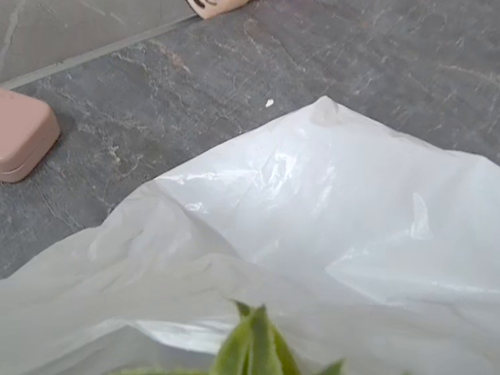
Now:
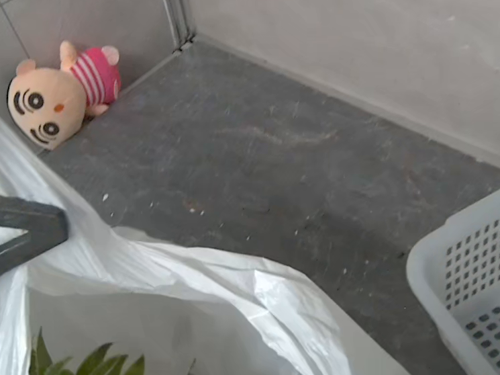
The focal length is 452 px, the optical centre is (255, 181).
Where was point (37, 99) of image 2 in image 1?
out of view
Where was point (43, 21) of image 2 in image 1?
out of view
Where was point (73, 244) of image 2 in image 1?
moved
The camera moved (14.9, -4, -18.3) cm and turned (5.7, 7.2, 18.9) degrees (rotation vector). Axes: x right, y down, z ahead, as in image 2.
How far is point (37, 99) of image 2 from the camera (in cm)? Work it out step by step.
In image 1: out of view, so can't triangulate
Estimated depth ≈ 65.5 cm
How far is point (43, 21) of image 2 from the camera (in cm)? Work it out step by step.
In image 1: out of view, so can't triangulate
Estimated depth ≈ 68.5 cm
